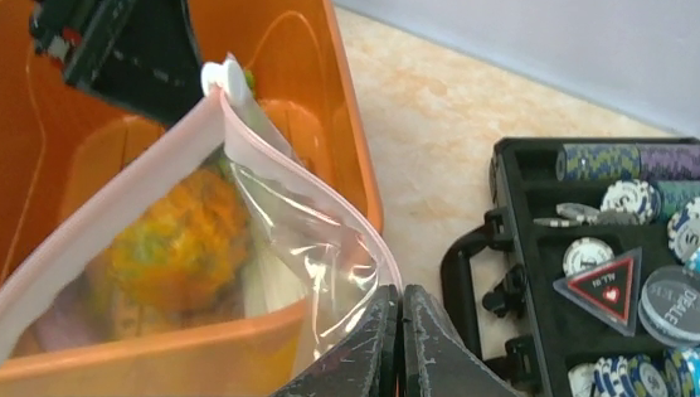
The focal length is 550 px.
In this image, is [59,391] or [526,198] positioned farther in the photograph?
[526,198]

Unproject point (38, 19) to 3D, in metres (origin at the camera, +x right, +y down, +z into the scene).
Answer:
(-0.145, -0.084, 0.277)

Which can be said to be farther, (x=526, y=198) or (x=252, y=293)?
(x=526, y=198)

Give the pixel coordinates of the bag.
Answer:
(305, 237)

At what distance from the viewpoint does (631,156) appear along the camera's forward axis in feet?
1.501

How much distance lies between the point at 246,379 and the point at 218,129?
0.468 ft

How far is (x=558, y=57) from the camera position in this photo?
644mm

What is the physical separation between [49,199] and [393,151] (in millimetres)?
317

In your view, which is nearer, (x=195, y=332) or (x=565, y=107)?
(x=195, y=332)

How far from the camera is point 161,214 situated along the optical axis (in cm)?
37.1

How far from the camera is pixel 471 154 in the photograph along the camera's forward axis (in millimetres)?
567

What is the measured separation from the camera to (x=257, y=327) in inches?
10.09

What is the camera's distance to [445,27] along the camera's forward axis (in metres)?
0.727

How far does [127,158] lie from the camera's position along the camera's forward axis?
1.831 ft

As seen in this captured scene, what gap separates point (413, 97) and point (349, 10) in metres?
0.239

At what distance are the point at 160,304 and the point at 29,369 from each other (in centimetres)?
13.7

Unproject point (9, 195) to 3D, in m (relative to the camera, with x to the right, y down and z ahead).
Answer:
(-0.261, -0.001, 0.453)

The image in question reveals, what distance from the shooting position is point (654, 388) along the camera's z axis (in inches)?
12.99
